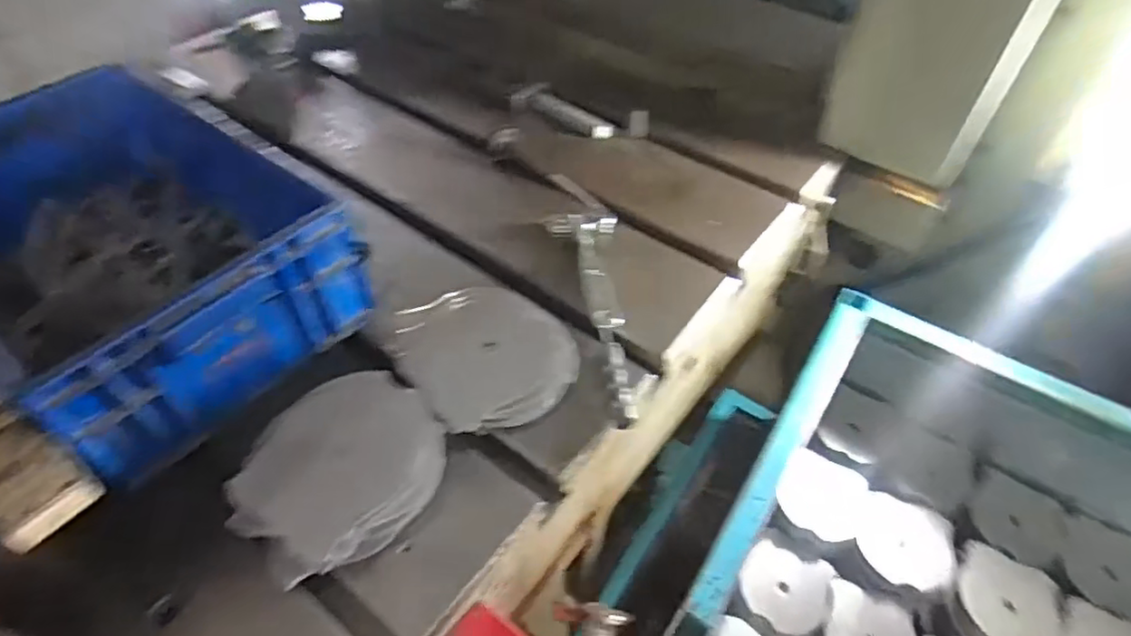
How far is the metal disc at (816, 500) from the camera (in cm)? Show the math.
Opposite edges: (780, 479), (859, 516)
Real size: about 14.7 cm
Size in pixels = sqrt((859 - 780)^2 + (516 - 479)^2) = 87 px
Focal length: about 620 px
Depth = focal length * real size / size in pixels = 620 * 14.7 / 87 = 104.8 cm
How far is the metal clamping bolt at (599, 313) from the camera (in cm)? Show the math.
Opposite edges: (561, 215), (636, 418)
Real size: about 26.5 cm
Size in pixels = sqrt((636 - 561)^2 + (418 - 215)^2) = 216 px
Depth = focal length * real size / size in pixels = 620 * 26.5 / 216 = 76.1 cm
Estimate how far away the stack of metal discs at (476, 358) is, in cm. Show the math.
Opposite edges: (394, 356), (580, 356)
Real size: about 19.6 cm
Size in pixels = 580 - 394 = 186 px
Depth = focal length * real size / size in pixels = 620 * 19.6 / 186 = 65.3 cm
